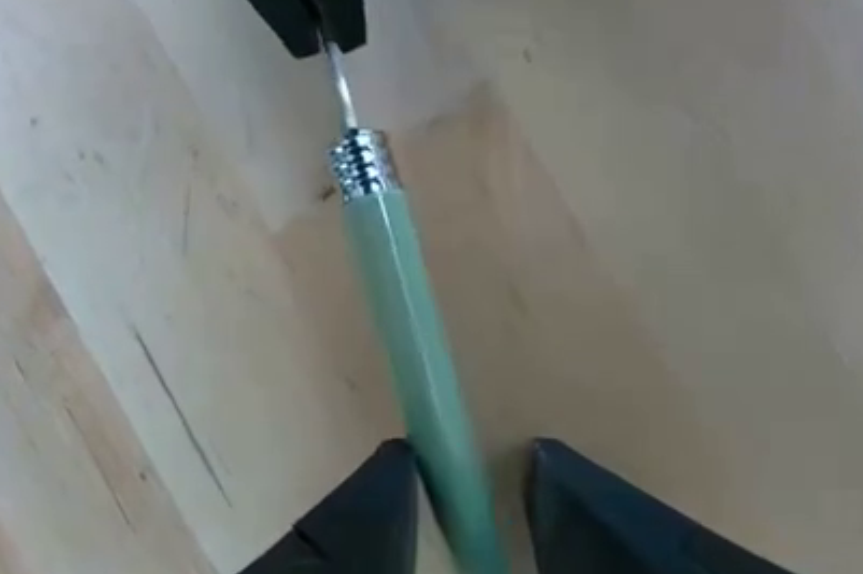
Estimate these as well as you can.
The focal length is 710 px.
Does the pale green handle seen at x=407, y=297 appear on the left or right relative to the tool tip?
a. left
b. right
a. left
